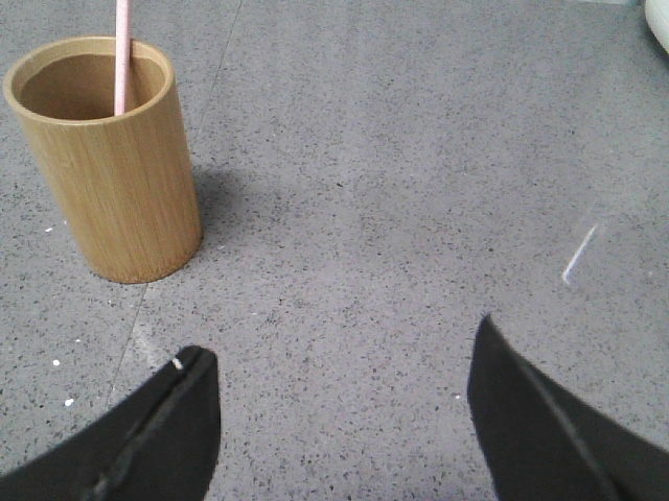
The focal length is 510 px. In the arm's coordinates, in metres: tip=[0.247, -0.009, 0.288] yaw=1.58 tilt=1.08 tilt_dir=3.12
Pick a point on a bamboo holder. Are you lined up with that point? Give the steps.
Bamboo holder: pixel (110, 156)
Going straight down, the gripper lands: below the image
Gap right in the image ≈ -0.110 m
Gap up in the image ≈ 0.149 m
Image right, in the arm's axes = (cos(yaw), sin(yaw)) = (cos(1.58), sin(1.58)) = (-0.009, 1.000)
Image up, in the arm's axes = (-sin(yaw), cos(yaw)) = (-1.000, -0.009)
Move = gap right * image right + gap up * image up = -0.110 * (-0.009, 1.000) + 0.149 * (-1.000, -0.009) = (-0.148, -0.111) m
New position = tip + move = (0.247, -0.009) + (-0.148, -0.111) = (0.099, -0.120) m
Length of the move = sqrt((-0.148)^2 + (-0.111)^2) = 0.185 m
Lined up (within 0.02 m)? 0.185 >= 0.02, so no
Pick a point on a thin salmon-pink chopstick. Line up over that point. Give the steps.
Thin salmon-pink chopstick: pixel (120, 58)
Going straight down, the gripper lands: below the image
Gap right in the image ≈ -0.116 m
Gap up in the image ≈ 0.211 m
Image right, in the arm's axes = (cos(yaw), sin(yaw)) = (cos(1.58), sin(1.58)) = (-0.009, 1.000)
Image up, in the arm's axes = (-sin(yaw), cos(yaw)) = (-1.000, -0.009)
Move = gap right * image right + gap up * image up = -0.116 * (-0.009, 1.000) + 0.211 * (-1.000, -0.009) = (-0.210, -0.118) m
New position = tip + move = (0.247, -0.009) + (-0.210, -0.118) = (0.037, -0.127) m
Length of the move = sqrt((-0.210)^2 + (-0.118)^2) = 0.241 m
Lined up before moving (within 0.02 m)? 0.241 >= 0.02, so no
